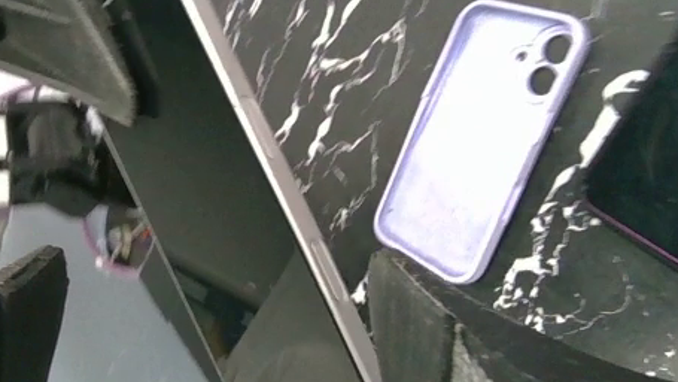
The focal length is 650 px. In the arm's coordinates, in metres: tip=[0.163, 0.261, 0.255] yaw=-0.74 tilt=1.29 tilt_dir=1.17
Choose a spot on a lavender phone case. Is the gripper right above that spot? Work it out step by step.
Lavender phone case: at (480, 139)
Going straight down, the gripper lands at: (294, 268)
Gap right in the picture ≈ -0.053 m (measured parallel to the ground, though from here the point appears right of the landing spot)
Gap up in the picture ≈ 0.094 m
Picture right, in the arm's axes = (cos(yaw), sin(yaw)) = (cos(-0.74), sin(-0.74)) = (0.738, -0.674)
Picture up, in the arm's axes = (-sin(yaw), cos(yaw)) = (0.674, 0.738)
Move = gap right × picture right + gap up × picture up = -0.053 × (0.738, -0.674) + 0.094 × (0.674, 0.738) = (0.024, 0.105) m
Target = tip + move = (0.163, 0.261) + (0.024, 0.105) = (0.187, 0.366) m
Distance to move = √(0.024² + 0.105²) = 0.108 m
Lined up (within 0.02 m)? 0.108 ≥ 0.02, so no
